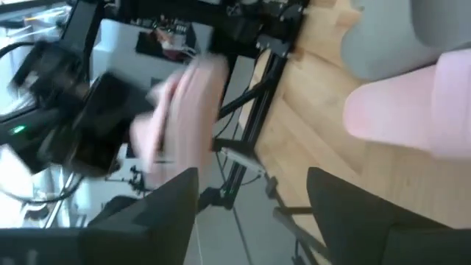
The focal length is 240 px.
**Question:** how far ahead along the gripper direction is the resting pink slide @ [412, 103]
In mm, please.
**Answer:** About 150 millimeters.

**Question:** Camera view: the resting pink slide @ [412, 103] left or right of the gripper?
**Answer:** Right.

